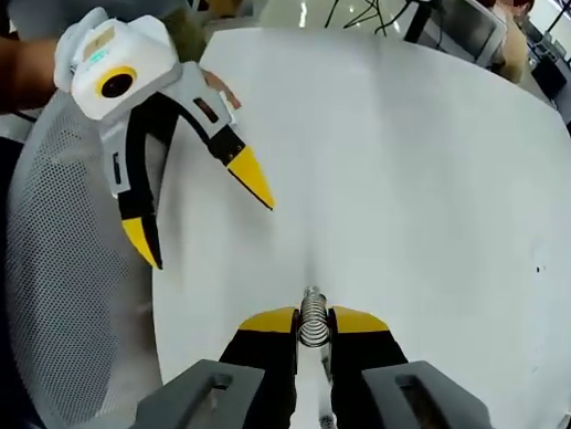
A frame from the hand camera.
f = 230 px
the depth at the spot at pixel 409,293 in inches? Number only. 9
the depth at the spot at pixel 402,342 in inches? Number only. 8
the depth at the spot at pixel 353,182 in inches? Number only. 10
